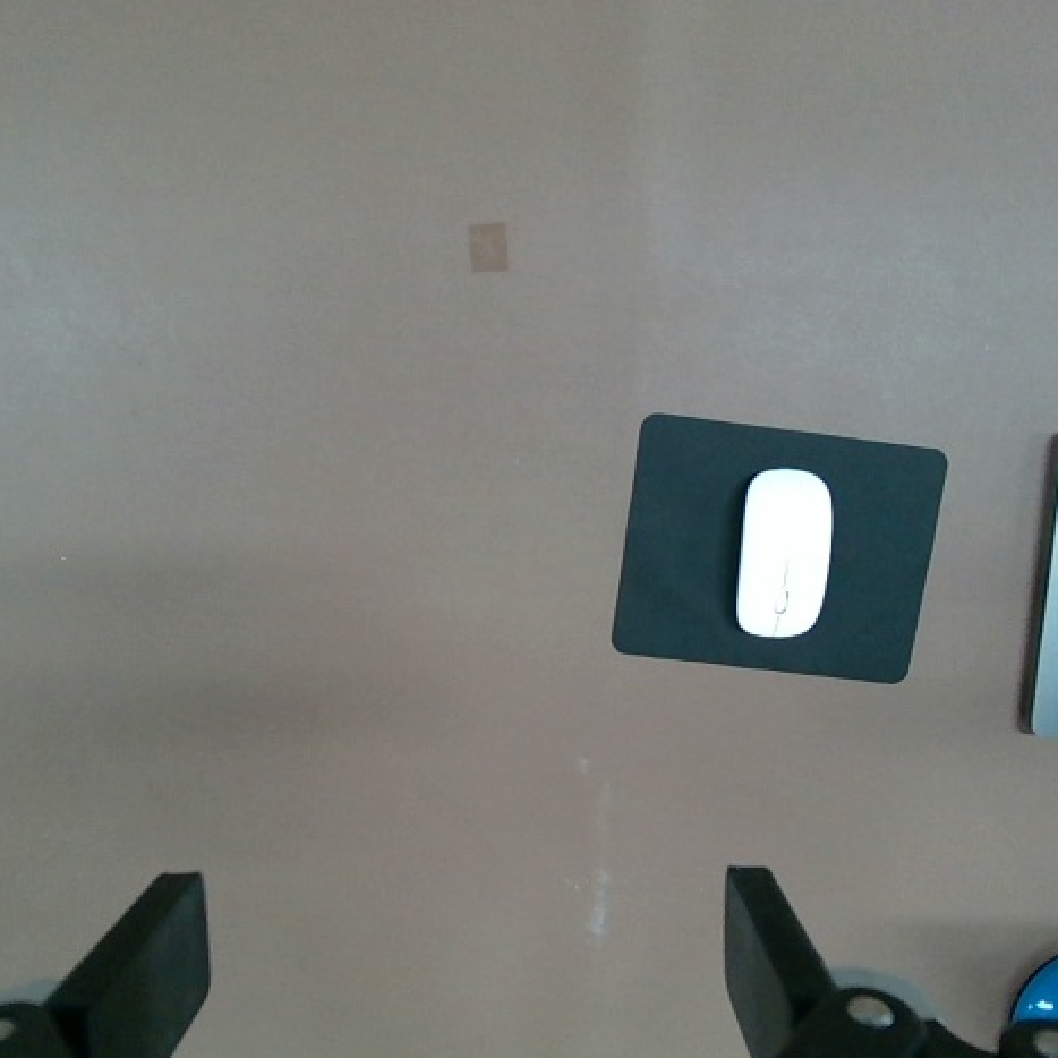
Relative to the camera, the mouse at pixel (787, 499) sits at a depth of 57.5 centimetres.
The mouse at pixel (787, 499) measures 5.9 centimetres across.
The longest measurement of the mouse at pixel (787, 499) is around 11.2 centimetres.
